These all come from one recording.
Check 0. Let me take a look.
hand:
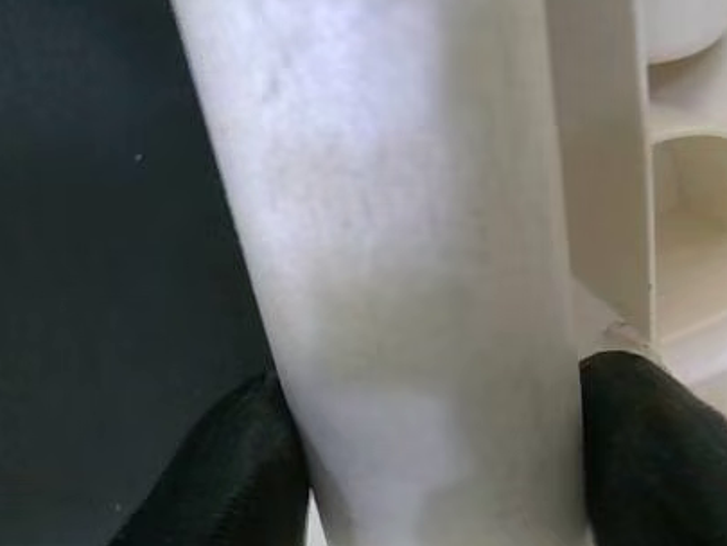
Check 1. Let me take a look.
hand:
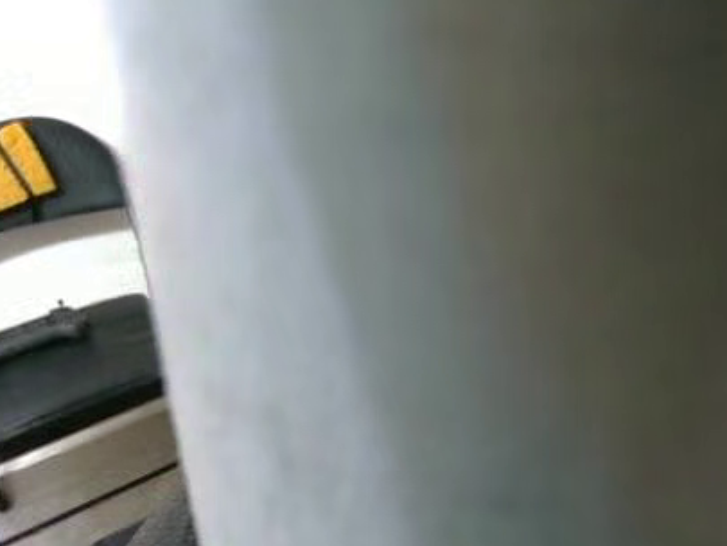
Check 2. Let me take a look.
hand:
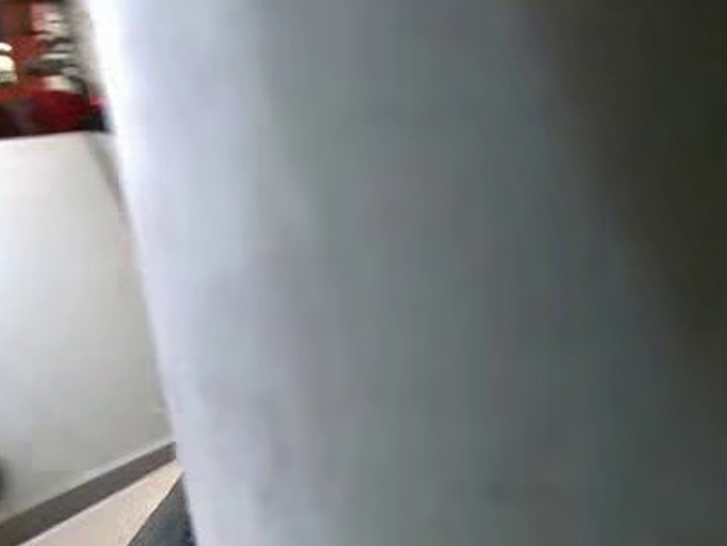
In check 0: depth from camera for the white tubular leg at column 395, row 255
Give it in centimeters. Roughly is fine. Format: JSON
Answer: {"answer_cm": 7}
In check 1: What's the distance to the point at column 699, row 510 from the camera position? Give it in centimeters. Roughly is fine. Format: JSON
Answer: {"answer_cm": 5}
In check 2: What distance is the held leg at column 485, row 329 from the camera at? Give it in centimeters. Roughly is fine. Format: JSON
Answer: {"answer_cm": 5}
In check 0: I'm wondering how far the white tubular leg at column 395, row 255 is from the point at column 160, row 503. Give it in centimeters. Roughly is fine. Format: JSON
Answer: {"answer_cm": 3}
